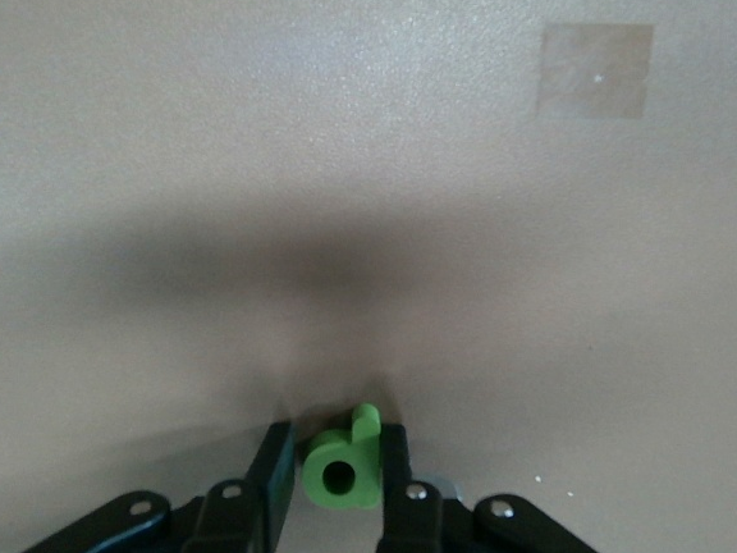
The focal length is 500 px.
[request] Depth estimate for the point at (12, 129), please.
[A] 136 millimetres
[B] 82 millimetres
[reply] [A] 136 millimetres
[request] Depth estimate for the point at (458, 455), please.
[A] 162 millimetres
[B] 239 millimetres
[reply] [A] 162 millimetres
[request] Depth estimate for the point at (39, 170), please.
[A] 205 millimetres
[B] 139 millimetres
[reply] [B] 139 millimetres
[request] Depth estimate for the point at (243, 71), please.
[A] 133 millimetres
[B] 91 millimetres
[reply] [A] 133 millimetres
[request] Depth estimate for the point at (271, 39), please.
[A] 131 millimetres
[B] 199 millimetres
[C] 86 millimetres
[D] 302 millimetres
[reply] [A] 131 millimetres
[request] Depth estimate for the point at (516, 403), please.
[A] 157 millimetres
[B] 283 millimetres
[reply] [A] 157 millimetres
